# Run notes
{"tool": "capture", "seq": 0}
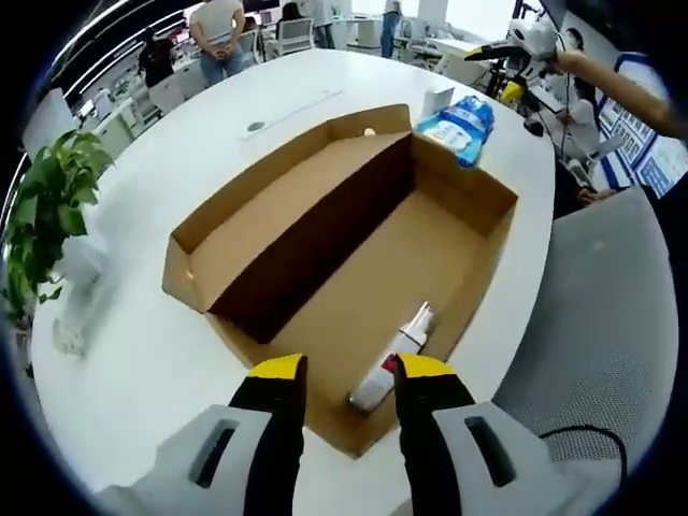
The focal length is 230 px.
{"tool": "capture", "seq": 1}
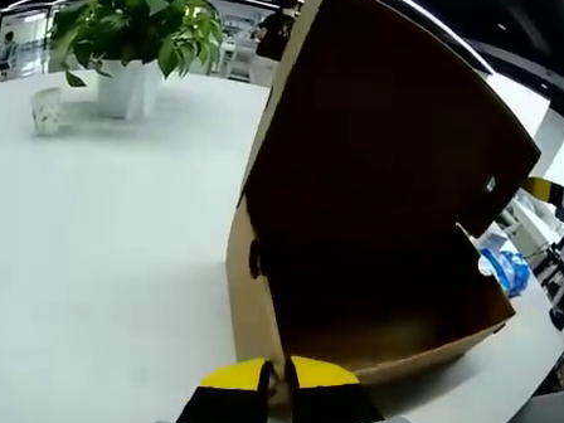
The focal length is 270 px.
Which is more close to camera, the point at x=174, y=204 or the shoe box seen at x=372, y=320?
I'd say the shoe box seen at x=372, y=320.
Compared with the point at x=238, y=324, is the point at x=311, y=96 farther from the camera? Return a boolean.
False
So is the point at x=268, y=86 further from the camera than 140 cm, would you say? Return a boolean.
True
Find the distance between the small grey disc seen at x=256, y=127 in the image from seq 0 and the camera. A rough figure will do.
Roughly 40 cm.
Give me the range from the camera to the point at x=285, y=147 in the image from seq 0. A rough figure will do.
About 30 cm.
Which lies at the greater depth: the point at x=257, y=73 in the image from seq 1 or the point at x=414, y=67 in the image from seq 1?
It's the point at x=257, y=73 in the image from seq 1.
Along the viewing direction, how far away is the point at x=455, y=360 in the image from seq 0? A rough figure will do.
21 cm, roughly.
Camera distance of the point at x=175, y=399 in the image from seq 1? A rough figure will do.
I'd estimate 14 cm.
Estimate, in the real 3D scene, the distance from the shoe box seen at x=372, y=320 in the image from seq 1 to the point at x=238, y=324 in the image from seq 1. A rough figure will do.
~14 cm
